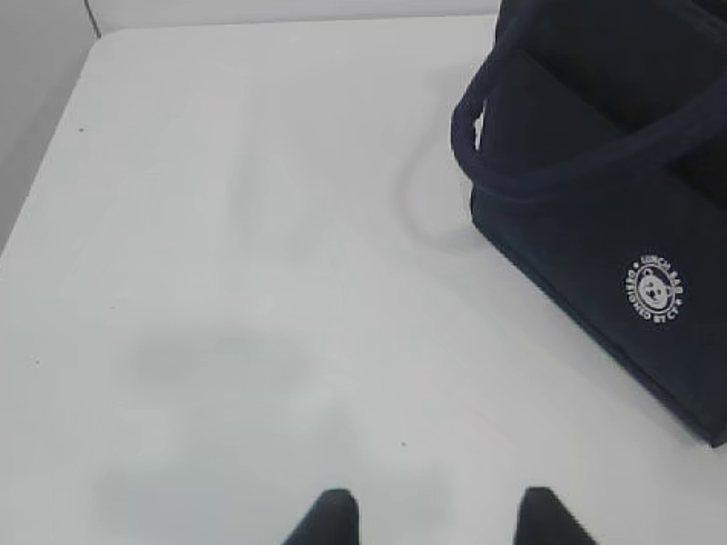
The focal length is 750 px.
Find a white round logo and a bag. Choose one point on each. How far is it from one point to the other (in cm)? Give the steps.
White round logo: pixel (655, 290), depth ≈ 37.1 cm
Bag: pixel (689, 168), depth ≈ 32.1 cm
Offset in the image plane ≈ 4.9 cm
Depth offset = 37.1 - 32.1 = 5.0 cm
Distance = sqrt(offset in the image plane^2 + depth offset^2) = sqrt(4.9^2 + 5.0^2) = 7.0 cm
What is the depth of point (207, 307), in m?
0.469
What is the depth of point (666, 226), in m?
0.345
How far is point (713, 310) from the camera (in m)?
0.346
